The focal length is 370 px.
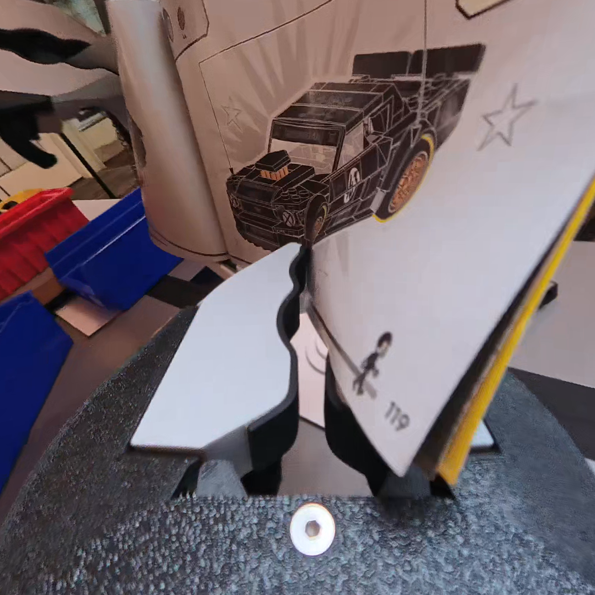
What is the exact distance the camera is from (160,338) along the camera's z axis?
0.088 metres

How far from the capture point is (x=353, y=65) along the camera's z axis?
0.115 metres

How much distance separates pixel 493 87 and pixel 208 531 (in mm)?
82

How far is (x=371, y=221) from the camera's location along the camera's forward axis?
9.2 centimetres

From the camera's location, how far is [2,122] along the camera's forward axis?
239 millimetres

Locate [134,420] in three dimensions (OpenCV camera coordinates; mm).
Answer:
(-30, 22, 71)

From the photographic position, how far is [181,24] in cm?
17.8

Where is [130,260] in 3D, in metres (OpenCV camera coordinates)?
(-0.263, -0.061, 0.592)

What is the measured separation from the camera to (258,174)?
17.2cm

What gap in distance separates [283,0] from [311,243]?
0.093 metres

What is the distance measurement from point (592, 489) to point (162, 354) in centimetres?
8.2

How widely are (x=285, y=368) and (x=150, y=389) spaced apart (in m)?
0.027

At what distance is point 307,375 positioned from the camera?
1.131 feet

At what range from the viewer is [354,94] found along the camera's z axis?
116 millimetres

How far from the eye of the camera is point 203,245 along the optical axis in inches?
9.27

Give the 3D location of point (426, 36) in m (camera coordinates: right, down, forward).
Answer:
(0.032, -0.065, 0.086)
